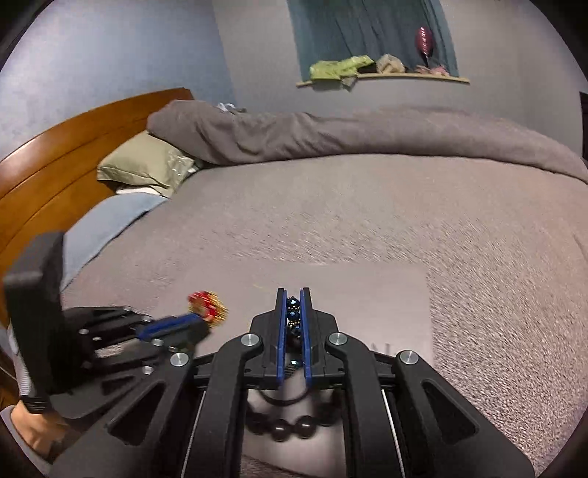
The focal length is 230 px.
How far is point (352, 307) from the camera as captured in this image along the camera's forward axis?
166 millimetres

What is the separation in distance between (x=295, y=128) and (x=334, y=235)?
515 mm

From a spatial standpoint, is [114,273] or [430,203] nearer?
[430,203]

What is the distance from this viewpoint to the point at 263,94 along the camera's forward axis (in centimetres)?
183.2

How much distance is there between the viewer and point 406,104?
1534 mm

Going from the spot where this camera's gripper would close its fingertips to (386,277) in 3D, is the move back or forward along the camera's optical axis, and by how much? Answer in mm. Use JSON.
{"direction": "forward", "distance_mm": 52}

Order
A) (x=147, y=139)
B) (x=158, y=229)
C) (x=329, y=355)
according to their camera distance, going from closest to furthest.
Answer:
(x=329, y=355) → (x=158, y=229) → (x=147, y=139)

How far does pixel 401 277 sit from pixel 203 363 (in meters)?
0.166

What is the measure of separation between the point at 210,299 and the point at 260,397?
0.103 meters

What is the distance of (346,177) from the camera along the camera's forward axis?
488mm

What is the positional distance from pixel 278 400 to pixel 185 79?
1932mm

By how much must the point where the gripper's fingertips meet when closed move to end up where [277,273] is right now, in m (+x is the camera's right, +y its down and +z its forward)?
(-0.015, -0.005, 0.091)

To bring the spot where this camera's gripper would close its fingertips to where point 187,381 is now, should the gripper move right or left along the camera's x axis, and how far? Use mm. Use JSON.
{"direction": "left", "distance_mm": 34}

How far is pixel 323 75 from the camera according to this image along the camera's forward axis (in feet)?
5.067

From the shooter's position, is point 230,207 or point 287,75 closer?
point 230,207

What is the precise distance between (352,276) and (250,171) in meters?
0.586

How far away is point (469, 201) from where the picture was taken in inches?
11.82

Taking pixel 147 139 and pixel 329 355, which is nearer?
pixel 329 355

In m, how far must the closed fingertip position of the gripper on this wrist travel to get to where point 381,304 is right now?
0.077

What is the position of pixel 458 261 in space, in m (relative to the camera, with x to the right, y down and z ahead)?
(0.194, 0.024, 0.211)

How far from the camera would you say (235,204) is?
19.72 inches

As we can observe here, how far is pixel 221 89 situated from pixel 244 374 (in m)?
2.242

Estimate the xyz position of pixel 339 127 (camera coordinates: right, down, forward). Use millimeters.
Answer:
(147, -353, 626)

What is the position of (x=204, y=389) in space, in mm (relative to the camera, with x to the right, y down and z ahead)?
(-31, 52, 63)

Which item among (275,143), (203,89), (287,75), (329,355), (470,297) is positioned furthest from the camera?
(287,75)

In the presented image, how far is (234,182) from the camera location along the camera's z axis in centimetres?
64.4

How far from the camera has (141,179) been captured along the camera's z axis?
728 mm
